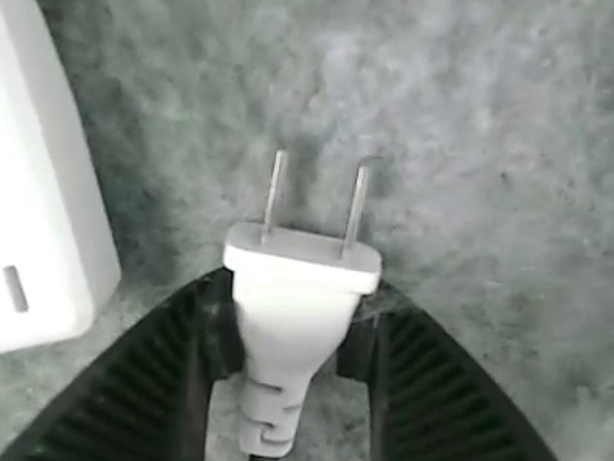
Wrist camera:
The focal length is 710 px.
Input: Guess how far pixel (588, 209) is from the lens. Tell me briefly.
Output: About 13.1 centimetres from the camera.
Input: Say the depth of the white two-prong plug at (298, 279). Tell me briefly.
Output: Somewhere near 11.5 centimetres.
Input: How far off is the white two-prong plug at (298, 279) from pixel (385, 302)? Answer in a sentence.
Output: The distance is about 1.8 centimetres.
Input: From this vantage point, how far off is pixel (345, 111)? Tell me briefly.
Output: About 12.2 centimetres from the camera.
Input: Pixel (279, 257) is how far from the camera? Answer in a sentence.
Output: It's roughly 11.4 centimetres from the lens.
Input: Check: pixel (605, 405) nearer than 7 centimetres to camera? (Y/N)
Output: N
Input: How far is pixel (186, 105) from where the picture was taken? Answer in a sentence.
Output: The camera is 12.0 centimetres from pixel (186, 105).
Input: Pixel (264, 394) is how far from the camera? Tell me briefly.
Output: 12.6 centimetres, roughly.
